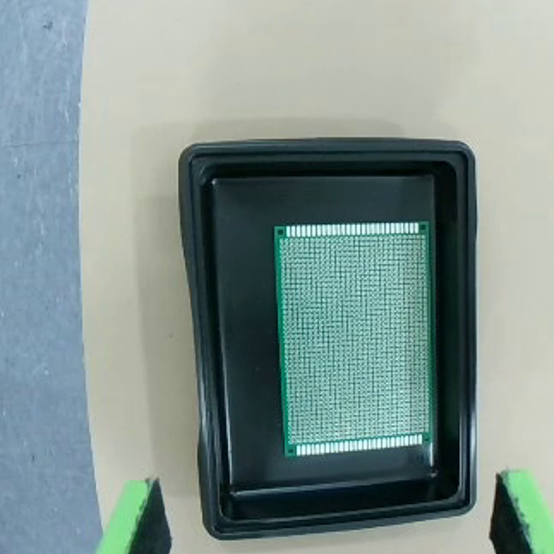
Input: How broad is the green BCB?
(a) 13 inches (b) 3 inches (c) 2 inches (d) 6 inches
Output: b
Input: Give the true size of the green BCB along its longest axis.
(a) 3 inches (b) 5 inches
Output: b
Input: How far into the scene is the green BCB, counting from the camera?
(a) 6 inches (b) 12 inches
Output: b
